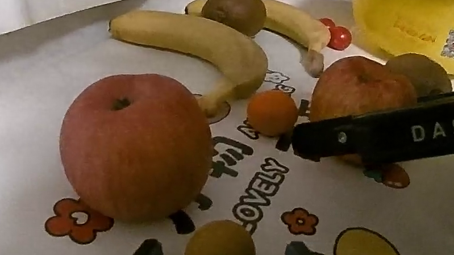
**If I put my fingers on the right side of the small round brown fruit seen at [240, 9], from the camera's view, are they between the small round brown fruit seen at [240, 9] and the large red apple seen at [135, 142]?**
no

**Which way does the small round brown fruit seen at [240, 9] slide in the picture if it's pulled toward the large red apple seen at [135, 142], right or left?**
left

